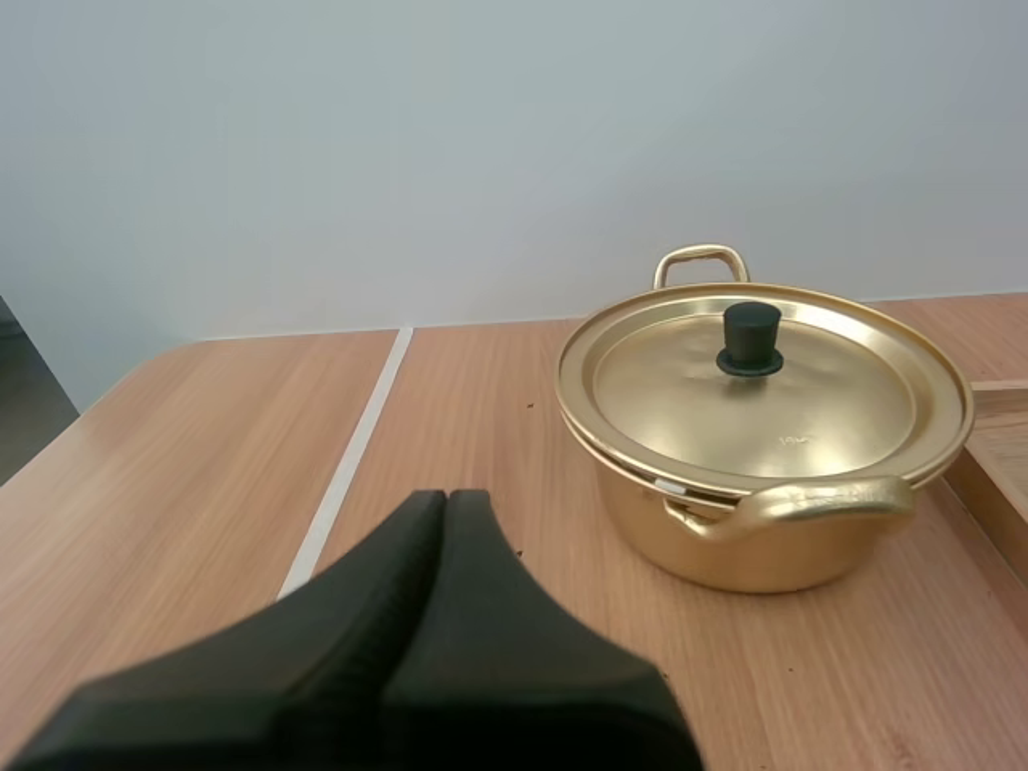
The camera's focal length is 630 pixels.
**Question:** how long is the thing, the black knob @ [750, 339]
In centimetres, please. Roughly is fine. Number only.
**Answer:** 3

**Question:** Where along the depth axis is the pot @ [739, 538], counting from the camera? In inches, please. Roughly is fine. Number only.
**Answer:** 8

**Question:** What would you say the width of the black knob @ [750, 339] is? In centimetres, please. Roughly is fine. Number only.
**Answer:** 2

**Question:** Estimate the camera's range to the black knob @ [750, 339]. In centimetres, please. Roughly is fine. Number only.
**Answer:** 26

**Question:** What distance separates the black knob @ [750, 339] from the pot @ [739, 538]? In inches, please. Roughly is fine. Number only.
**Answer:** 3

